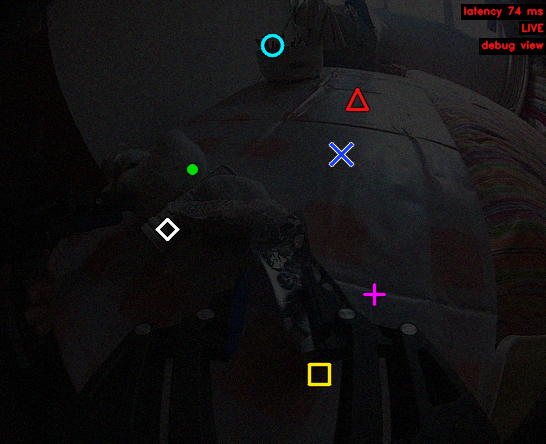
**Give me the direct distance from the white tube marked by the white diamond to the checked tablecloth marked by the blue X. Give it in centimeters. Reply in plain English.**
Roughly 20.4 cm.

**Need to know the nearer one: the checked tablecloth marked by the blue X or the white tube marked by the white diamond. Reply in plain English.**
The closer one is the white tube.

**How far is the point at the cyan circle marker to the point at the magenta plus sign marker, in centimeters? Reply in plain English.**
approx 76.6 cm

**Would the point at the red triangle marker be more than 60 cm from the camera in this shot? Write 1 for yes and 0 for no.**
0

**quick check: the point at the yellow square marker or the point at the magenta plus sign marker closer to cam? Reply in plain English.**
The closer one is the point at the yellow square marker.

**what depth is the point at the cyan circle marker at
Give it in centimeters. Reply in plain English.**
About 52.2 cm from the camera.

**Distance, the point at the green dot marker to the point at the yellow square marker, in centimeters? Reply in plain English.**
Close to 19.7 cm.

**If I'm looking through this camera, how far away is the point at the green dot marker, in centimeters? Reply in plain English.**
About 18.8 cm from the camera.

